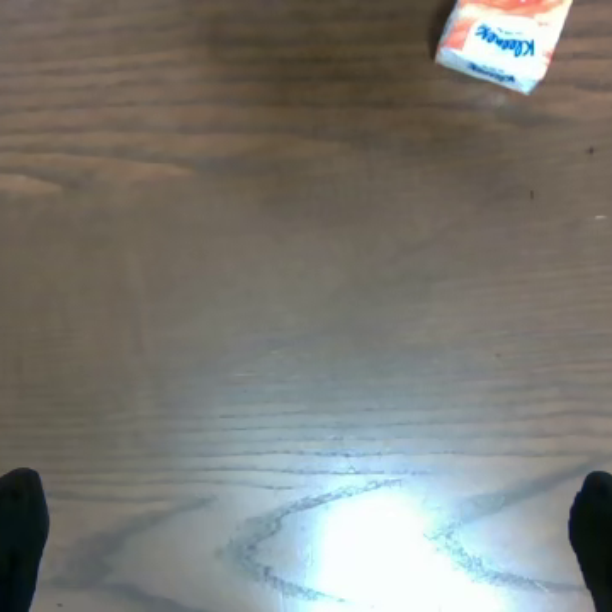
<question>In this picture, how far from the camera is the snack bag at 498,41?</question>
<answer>10.5 inches</answer>
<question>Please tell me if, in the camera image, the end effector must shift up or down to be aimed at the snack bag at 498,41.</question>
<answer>up</answer>
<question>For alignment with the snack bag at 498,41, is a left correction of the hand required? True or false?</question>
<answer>false</answer>
